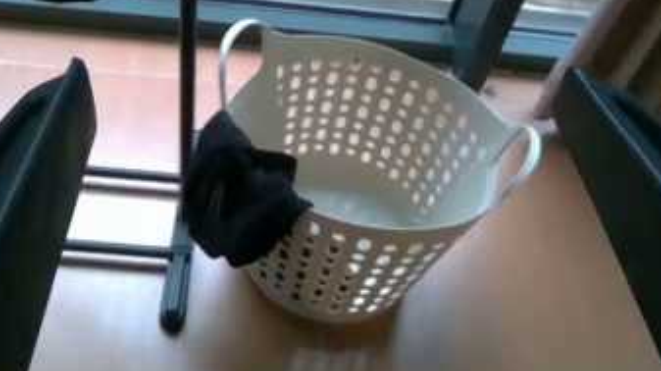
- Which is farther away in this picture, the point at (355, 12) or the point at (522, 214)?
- the point at (355, 12)
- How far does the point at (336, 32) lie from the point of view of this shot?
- about 4.8 feet
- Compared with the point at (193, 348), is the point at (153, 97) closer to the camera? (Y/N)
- N
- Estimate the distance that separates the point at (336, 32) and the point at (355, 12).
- about 0.3 feet
